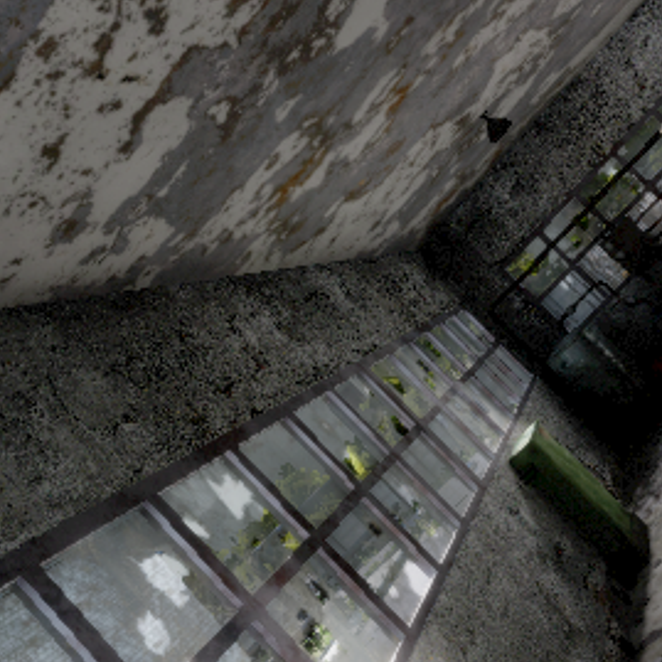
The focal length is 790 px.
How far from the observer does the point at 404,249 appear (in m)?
18.4

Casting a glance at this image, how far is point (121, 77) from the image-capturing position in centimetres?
532

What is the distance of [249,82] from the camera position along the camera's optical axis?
662 centimetres

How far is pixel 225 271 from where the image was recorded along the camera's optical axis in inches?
393

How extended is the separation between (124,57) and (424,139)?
7594mm

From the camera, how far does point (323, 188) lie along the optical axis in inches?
405

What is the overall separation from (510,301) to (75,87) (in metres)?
15.4

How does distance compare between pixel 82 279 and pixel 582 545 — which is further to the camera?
pixel 582 545

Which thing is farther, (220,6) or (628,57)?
(628,57)

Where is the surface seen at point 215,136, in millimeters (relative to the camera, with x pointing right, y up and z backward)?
(-978, 1729, -6944)

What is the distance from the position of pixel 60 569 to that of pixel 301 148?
33616mm

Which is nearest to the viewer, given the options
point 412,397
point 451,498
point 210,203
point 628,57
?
point 210,203

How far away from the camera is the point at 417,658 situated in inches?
269

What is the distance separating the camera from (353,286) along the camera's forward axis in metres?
13.6

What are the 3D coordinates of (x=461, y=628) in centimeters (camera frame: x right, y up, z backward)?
(128, -280, -764)

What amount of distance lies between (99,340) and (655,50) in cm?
1536

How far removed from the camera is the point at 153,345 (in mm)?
7767

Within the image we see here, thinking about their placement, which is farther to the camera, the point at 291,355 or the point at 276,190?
the point at 291,355

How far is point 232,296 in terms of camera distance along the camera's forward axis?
388 inches

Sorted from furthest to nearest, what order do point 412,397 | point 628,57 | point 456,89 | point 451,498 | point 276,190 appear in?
point 412,397 > point 451,498 > point 628,57 > point 456,89 > point 276,190

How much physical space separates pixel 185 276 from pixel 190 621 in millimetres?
34873

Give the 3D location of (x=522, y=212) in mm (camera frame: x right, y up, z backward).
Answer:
(4785, 2953, -18793)

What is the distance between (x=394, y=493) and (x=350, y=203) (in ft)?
152
